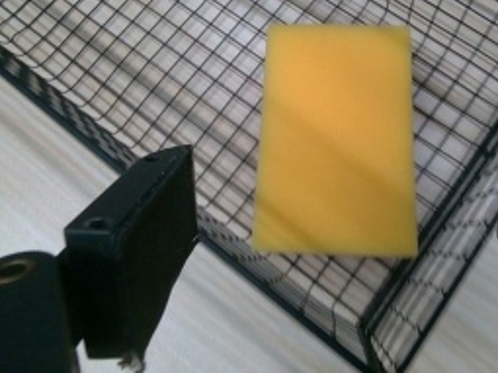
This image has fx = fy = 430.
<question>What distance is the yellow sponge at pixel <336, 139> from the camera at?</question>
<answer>18.5 centimeters</answer>
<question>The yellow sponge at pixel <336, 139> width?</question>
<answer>6.6 centimeters</answer>
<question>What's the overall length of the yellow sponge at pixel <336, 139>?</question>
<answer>10.4 centimeters</answer>
